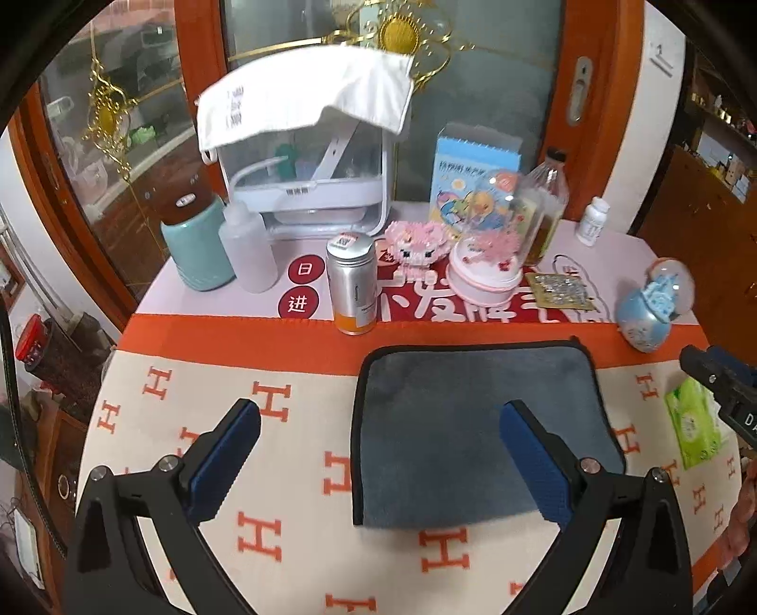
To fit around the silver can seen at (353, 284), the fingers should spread 4.9 cm.
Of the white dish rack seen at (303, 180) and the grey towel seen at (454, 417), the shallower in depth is the grey towel.
